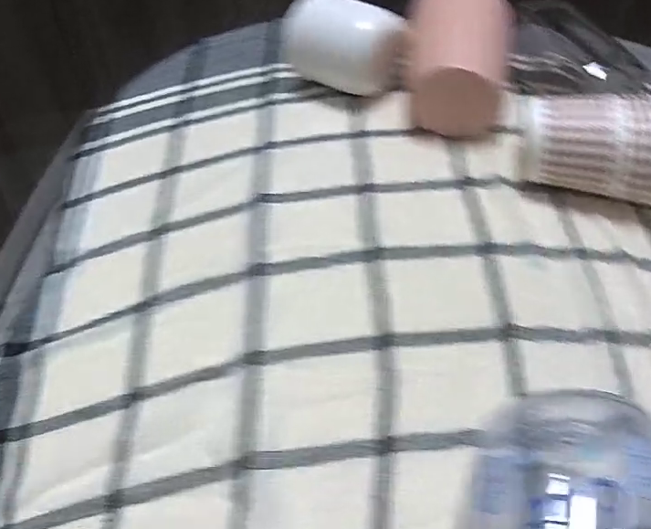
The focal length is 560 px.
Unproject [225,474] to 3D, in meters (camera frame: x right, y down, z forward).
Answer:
(-0.043, 0.086, 0.218)

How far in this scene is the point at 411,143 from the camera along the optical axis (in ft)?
1.158

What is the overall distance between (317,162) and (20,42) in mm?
854

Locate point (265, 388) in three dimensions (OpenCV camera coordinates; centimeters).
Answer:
(-2.7, 5.5, 24.4)

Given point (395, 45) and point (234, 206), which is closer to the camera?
point (234, 206)

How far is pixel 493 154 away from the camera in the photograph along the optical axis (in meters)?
0.344

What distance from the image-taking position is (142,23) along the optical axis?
0.976 m

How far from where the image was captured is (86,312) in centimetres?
28.0

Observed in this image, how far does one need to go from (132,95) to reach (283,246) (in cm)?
22.2

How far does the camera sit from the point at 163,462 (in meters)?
0.223

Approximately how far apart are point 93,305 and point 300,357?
119mm

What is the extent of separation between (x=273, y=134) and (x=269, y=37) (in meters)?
0.153

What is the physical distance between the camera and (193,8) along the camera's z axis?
95.2 centimetres

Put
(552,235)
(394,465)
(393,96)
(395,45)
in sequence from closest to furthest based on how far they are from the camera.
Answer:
(394,465)
(552,235)
(395,45)
(393,96)

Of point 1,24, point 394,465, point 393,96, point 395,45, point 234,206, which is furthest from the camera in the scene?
point 1,24

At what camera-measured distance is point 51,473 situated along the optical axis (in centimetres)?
22.2

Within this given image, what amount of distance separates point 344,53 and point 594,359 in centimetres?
24.2

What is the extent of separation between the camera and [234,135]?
36.9 cm

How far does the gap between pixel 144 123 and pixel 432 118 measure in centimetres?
20.3

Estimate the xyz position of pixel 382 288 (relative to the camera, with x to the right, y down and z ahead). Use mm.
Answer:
(28, 12, 278)

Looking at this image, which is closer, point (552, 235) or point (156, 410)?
point (156, 410)

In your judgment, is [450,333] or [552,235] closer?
[450,333]

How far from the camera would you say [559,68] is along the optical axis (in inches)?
13.48
